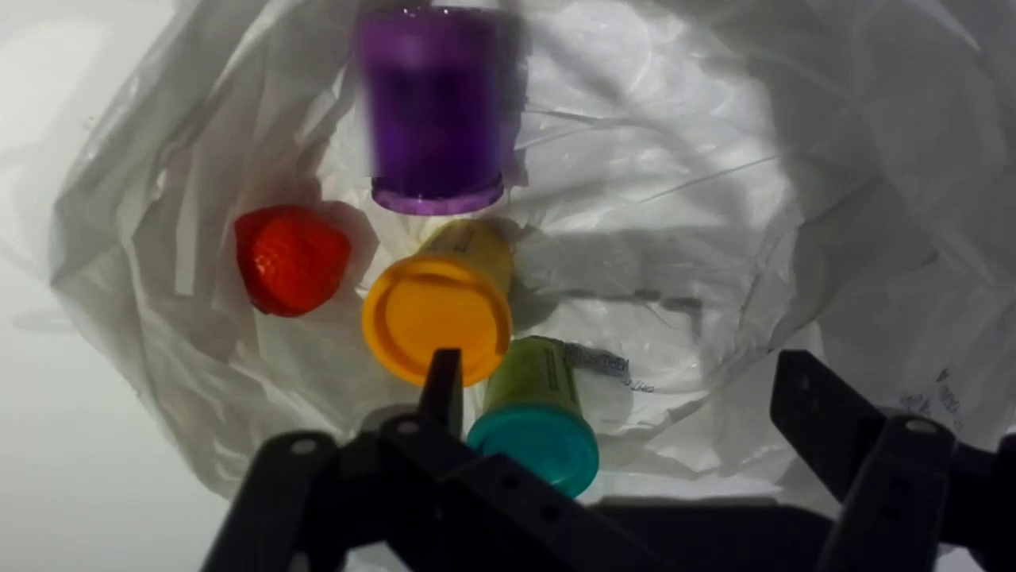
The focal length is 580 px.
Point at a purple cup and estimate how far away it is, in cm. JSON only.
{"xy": [425, 46], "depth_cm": 16.1}
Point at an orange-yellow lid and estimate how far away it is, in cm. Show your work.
Location: (435, 304)
Edge pixels: (362, 317), (510, 322)
Size in the image = √((510 - 362)² + (322 - 317)²) = 148 px
Physical size ≈ 5.0 cm
Depth = focal length · physical size / size in the image = 580 · 5.0 / 148 = 19.6 cm
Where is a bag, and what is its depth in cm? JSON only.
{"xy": [752, 209], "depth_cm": 21.1}
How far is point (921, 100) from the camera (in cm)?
15.7
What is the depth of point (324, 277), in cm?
22.0
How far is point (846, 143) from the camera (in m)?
0.188
